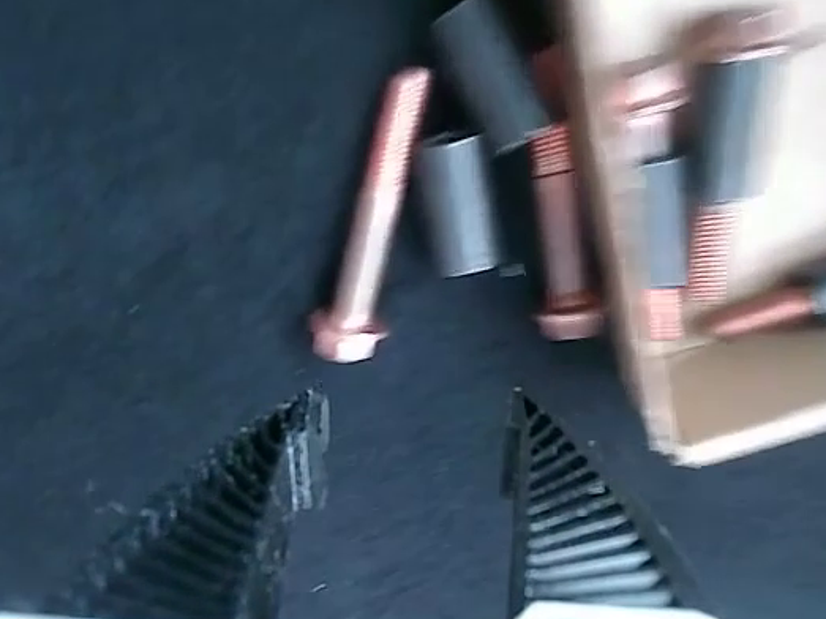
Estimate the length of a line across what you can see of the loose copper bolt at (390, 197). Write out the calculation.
Real size ≈ 8.5 cm
Endpoints: (337, 361), (431, 71)
Size in the image = √((431 - 337)² + (361 - 71)²) = 305 px
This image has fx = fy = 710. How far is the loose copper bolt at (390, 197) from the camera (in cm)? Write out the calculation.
Distance = focal length × real size / size in the image = 710 × 8.5 / 305 = 19.8 cm
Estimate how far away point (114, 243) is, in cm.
20.2
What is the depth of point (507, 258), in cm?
20.8
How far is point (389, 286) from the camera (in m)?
0.209
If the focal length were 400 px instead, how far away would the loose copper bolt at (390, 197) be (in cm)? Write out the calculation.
Distance = focal length × real size / size in the image = 400 × 8.5 / 305 = 11.1 cm
